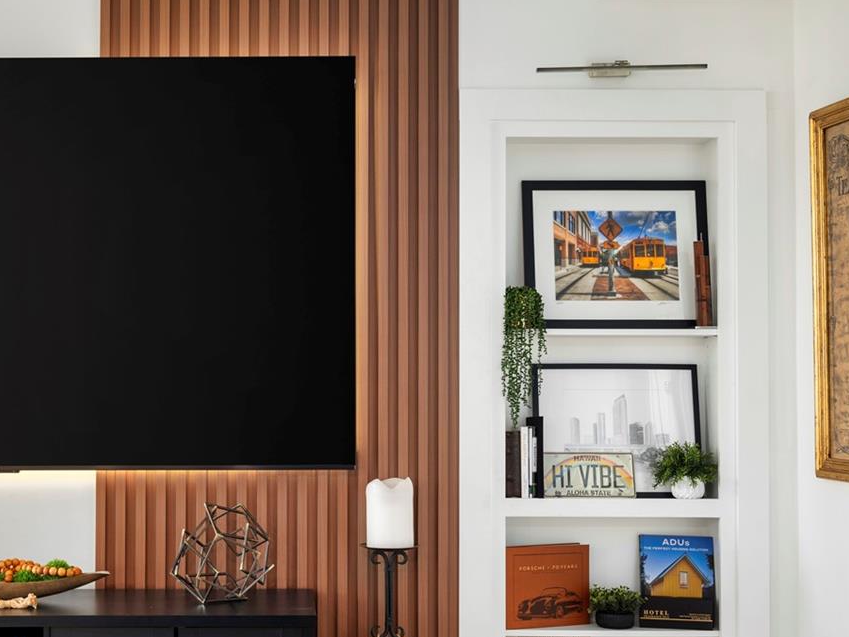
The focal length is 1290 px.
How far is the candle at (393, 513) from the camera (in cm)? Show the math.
Endpoints: (391, 477), (391, 550)
Physical span ≈ 21.7 cm
Span in pixels = 550 - 477 = 73 px
Distance from the camera = focal length × physical span / span in pixels = 1290 × 21.7 / 73 = 383.5 cm
